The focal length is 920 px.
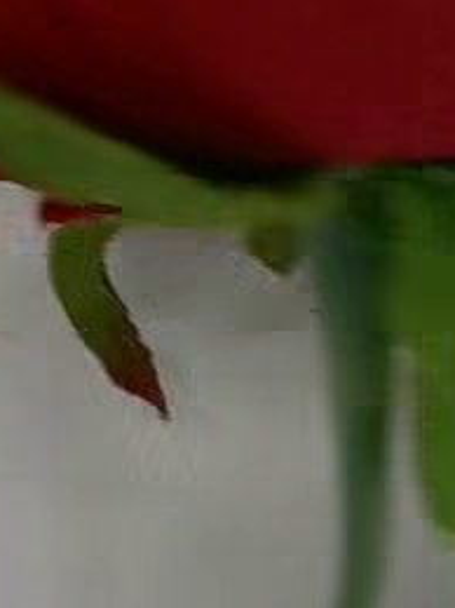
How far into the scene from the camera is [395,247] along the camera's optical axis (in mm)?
106

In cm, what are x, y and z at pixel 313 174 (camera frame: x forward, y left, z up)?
(9.7, -0.8, 1.2)

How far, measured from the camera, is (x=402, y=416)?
11.5 centimetres

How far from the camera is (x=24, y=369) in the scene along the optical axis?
0.364ft

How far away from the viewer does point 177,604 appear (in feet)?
0.386

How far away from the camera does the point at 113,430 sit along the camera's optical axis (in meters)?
0.113

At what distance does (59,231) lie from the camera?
0.107m

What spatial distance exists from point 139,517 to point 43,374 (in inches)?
0.87

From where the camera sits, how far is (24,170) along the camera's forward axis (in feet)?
0.301

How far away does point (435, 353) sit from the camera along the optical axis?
0.113 meters

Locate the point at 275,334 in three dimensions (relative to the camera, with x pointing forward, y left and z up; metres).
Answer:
(0.112, -0.006, -0.004)

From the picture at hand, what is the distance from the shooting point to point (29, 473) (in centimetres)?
11.3

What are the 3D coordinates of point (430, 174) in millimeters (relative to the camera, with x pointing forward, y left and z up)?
(104, -21, 13)
